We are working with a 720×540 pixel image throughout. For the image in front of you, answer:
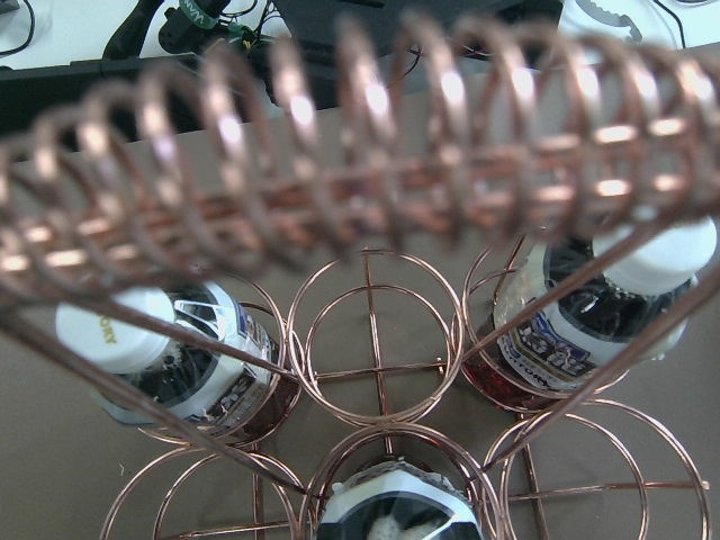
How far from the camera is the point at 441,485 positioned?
0.185 m

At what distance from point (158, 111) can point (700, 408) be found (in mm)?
389

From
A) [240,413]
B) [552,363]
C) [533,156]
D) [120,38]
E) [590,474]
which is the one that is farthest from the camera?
[120,38]

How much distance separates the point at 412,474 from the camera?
0.605ft

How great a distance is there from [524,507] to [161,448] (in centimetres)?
23.9

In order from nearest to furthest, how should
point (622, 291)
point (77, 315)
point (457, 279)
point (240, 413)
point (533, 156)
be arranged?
point (533, 156) → point (77, 315) → point (622, 291) → point (240, 413) → point (457, 279)

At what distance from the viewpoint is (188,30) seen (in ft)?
1.735

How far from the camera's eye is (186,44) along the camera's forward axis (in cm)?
54.4

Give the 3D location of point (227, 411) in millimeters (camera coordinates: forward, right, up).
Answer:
(221, -56, -58)

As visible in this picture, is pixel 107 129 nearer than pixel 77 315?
Yes

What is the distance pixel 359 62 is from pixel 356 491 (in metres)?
0.152

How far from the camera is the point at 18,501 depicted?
343 mm

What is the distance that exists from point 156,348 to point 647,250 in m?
0.152

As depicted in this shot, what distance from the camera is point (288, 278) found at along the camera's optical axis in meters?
0.390

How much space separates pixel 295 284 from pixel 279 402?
0.376 ft

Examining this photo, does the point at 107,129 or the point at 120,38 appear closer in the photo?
the point at 107,129

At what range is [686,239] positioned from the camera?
0.155 m

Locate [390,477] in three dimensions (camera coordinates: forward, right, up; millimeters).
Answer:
(179, 10, -70)

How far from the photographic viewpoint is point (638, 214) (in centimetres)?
6.3

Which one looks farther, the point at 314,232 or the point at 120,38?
the point at 120,38

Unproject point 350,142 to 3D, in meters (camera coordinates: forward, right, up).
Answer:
(0.069, -0.001, 0.017)

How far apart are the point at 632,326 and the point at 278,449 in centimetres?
24.3

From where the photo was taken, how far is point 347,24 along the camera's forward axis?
0.445 m
